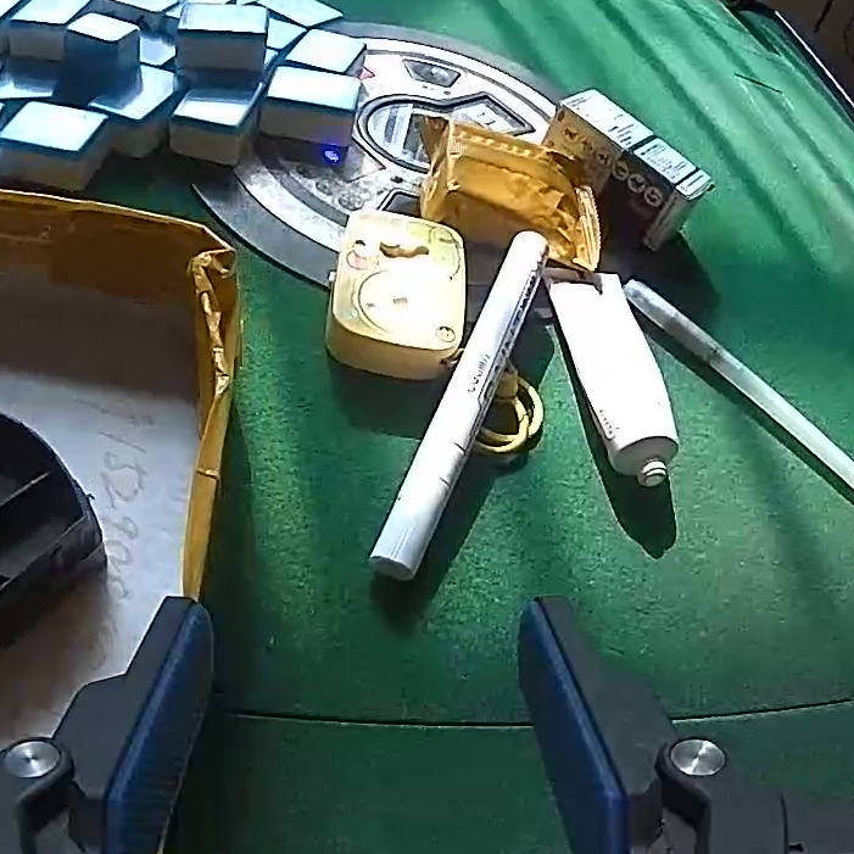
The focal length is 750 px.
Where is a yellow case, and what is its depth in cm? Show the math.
Position in the image: (400, 296)
Edges: (332, 284), (465, 308)
Size in pixels = √((465 - 332)² + (308 - 284)²) = 135 px
True size ≈ 4.6 cm
Distance = focal length × true size / size in pixels = 750 × 4.6 / 135 = 25.6 cm
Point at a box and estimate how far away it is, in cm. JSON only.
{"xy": [218, 349], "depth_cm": 18.4}
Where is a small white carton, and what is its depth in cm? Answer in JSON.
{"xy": [630, 167], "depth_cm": 30.7}
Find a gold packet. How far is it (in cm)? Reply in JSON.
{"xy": [508, 190], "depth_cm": 28.2}
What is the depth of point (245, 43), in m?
0.294
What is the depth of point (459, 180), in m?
0.278
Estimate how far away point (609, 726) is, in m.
0.084
